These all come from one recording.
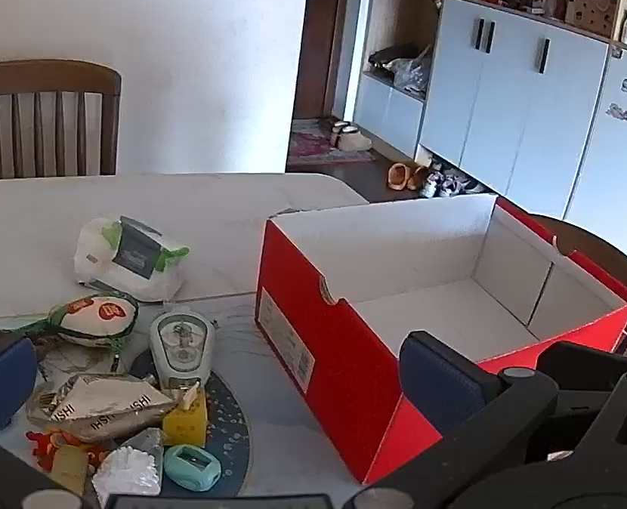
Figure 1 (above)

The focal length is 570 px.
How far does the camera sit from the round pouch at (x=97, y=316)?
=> 16.9 inches
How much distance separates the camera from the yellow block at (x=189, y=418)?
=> 14.6 inches
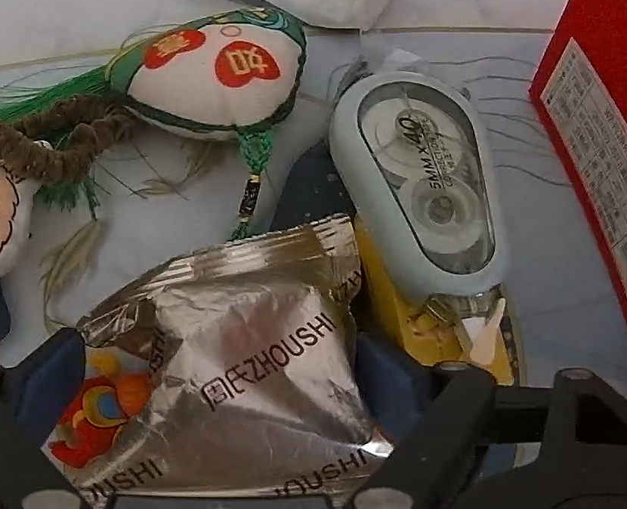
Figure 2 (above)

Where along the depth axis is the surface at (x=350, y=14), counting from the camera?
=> 9.4 inches
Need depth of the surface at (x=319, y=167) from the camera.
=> 8.5 inches
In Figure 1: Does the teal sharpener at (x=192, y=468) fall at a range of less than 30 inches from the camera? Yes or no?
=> yes
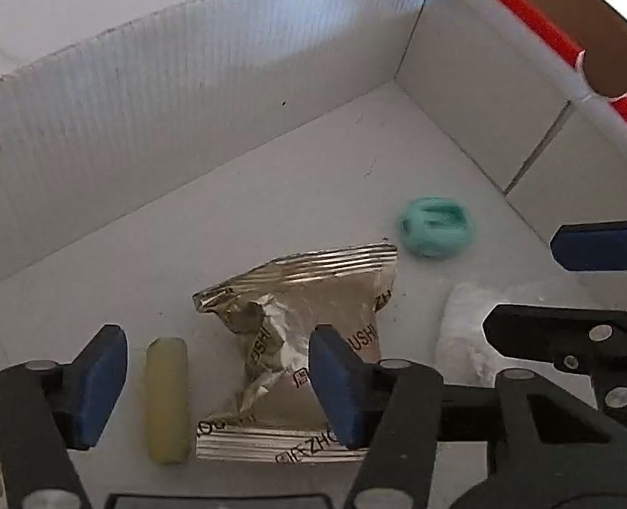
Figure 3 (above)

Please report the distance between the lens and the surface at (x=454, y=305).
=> 10.1 inches
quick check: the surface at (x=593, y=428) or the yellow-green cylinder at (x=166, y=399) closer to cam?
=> the surface at (x=593, y=428)
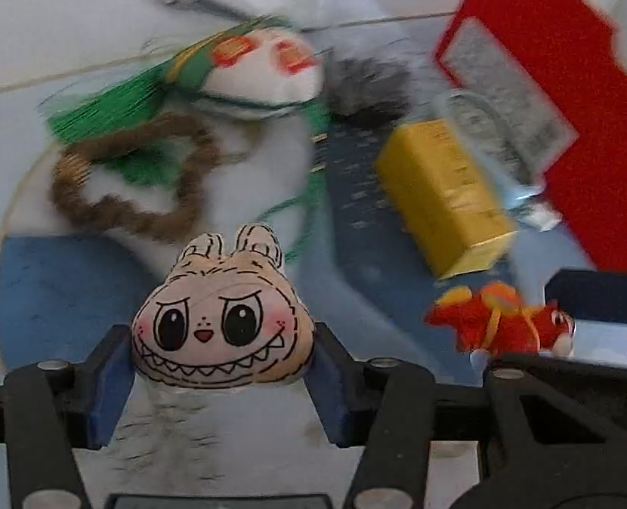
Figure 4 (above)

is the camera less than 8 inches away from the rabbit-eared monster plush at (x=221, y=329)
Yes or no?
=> yes
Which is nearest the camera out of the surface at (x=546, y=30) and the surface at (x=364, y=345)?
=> the surface at (x=364, y=345)
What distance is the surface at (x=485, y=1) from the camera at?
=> 11.9 inches
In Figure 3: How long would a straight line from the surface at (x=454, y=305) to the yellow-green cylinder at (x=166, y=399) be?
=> 5.2 inches
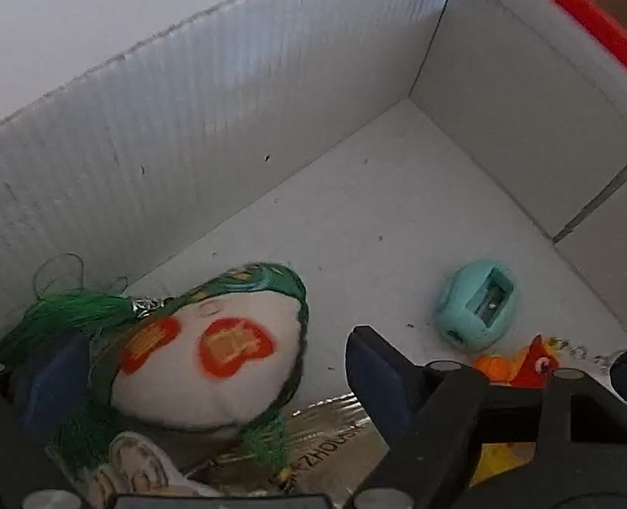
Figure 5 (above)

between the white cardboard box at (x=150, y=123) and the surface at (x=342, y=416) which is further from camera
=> the surface at (x=342, y=416)
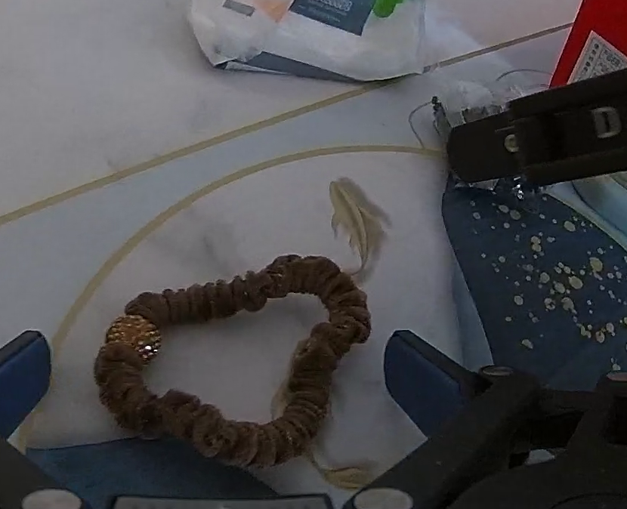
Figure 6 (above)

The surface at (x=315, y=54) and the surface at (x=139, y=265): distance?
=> 5.0 inches
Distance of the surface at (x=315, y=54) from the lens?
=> 9.5 inches
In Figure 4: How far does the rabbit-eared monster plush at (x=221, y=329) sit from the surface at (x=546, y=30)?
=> 10.0 inches
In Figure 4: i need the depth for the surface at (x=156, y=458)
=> 7.3 inches
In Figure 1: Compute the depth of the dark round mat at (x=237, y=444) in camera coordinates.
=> 15.6 inches
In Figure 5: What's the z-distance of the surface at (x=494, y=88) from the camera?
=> 8.8 inches
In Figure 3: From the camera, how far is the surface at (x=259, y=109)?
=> 10.7 inches
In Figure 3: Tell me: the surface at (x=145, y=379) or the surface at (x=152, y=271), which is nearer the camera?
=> the surface at (x=145, y=379)
